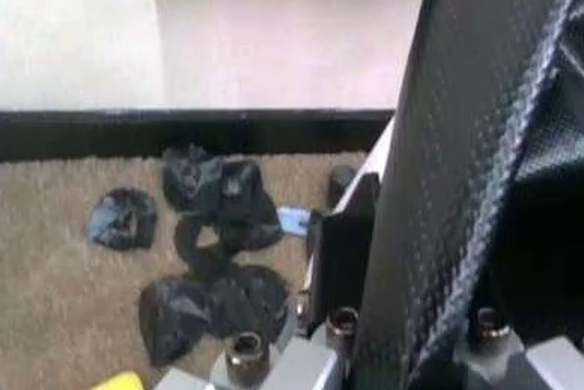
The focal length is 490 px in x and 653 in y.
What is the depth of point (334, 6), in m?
0.442
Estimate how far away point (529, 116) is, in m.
0.084
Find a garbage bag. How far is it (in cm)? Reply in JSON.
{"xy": [122, 223], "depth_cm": 48.0}
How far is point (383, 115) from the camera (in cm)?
56.9
